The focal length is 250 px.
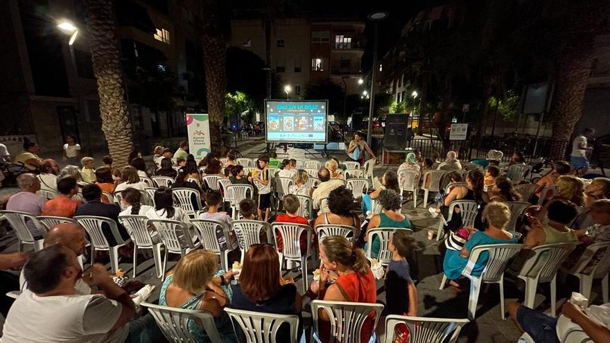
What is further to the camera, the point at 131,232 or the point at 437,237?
the point at 437,237

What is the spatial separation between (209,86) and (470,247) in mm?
9957

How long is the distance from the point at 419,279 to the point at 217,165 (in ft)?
15.7

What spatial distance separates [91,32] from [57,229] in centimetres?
658

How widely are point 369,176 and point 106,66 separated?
7.61 m

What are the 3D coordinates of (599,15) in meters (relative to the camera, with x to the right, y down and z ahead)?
(8.89, -4.71, 7.46)

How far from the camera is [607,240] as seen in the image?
2.62 m

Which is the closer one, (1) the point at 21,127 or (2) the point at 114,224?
(2) the point at 114,224

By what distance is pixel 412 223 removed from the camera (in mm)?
5250

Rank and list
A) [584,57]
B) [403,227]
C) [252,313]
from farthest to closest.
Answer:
1. [584,57]
2. [403,227]
3. [252,313]

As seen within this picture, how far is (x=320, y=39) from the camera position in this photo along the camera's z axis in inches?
1261

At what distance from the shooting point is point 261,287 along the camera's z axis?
174cm

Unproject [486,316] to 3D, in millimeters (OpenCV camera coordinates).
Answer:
(2063, 1649, 2812)

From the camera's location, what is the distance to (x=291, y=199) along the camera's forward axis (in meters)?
3.25

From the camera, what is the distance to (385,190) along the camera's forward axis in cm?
312

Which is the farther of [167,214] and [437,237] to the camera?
[437,237]

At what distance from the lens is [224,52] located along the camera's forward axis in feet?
31.4

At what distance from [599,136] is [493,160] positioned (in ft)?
44.4

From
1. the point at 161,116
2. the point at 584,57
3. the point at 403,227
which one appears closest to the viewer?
the point at 403,227

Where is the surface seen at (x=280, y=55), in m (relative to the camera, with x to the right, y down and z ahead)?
(-3.25, -15.27, 32.59)

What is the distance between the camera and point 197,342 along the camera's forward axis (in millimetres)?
1789

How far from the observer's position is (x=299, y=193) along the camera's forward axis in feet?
15.7

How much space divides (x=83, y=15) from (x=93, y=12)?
14.7 meters
